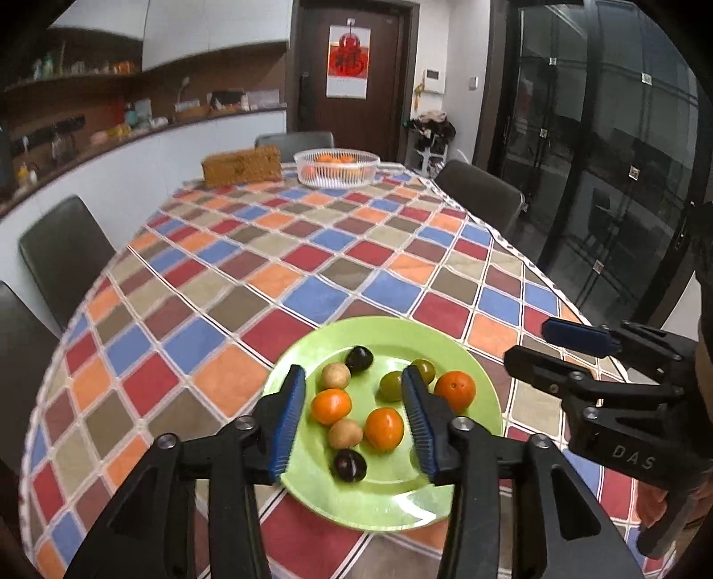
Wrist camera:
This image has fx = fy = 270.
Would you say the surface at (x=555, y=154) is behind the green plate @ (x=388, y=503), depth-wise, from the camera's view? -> yes
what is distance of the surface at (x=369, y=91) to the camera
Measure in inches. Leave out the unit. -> 69.6
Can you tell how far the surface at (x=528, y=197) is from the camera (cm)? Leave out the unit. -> 135.3
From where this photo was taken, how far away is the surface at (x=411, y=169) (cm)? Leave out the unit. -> 200.9
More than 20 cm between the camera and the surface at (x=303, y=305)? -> yes
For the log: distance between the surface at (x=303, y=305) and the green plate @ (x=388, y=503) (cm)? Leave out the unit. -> 25.1
